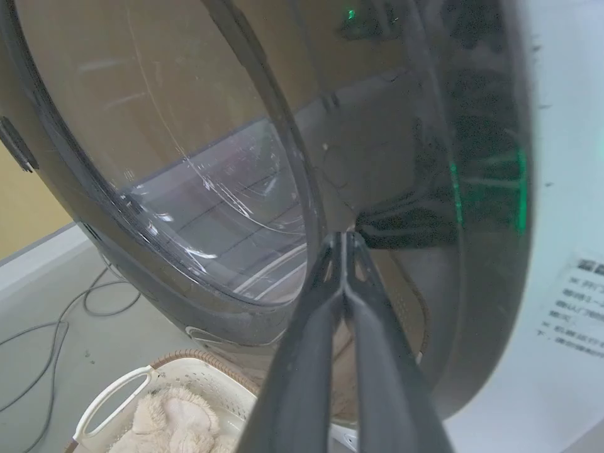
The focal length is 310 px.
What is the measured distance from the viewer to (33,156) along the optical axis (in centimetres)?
34.6

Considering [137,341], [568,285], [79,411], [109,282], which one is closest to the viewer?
[568,285]

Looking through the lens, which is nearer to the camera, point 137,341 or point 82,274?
point 137,341

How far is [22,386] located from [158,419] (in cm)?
46.5

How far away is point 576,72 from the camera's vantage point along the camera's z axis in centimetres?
6.4

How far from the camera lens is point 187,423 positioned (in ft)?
1.450

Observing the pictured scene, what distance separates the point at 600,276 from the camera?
0.289 feet

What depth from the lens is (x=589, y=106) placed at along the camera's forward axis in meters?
0.066

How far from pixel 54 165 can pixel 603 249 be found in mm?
451

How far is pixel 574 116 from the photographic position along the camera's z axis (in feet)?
0.227

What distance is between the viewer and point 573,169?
0.249 ft

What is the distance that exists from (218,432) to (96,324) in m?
0.505

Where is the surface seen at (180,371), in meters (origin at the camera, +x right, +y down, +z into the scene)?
(-0.184, 0.221, 0.491)

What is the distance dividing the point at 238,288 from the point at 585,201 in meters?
0.291

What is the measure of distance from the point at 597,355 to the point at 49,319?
105.0 cm

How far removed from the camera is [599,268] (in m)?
0.087

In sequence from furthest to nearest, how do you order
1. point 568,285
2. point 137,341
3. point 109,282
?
1. point 109,282
2. point 137,341
3. point 568,285

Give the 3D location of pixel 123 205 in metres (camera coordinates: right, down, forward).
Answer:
(-0.201, -0.024, 0.370)

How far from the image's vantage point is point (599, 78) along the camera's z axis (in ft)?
0.206

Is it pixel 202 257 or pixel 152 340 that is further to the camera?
pixel 152 340

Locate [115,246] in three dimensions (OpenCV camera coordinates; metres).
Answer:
(-0.211, 0.023, 0.375)

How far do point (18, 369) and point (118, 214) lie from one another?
24.98 inches
